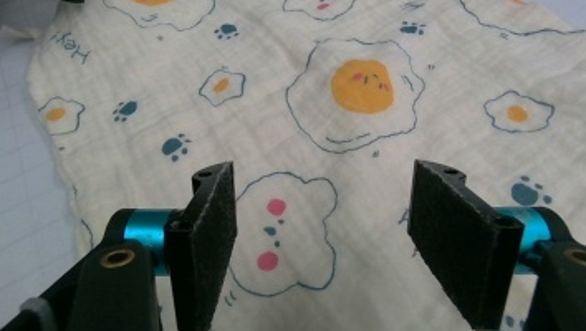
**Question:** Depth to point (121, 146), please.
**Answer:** 18.4 cm

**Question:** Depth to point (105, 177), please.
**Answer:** 17.2 cm

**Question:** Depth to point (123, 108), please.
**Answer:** 20.2 cm

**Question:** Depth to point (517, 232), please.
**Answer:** 6.7 cm

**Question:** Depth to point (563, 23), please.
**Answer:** 21.5 cm

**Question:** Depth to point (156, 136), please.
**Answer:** 18.6 cm

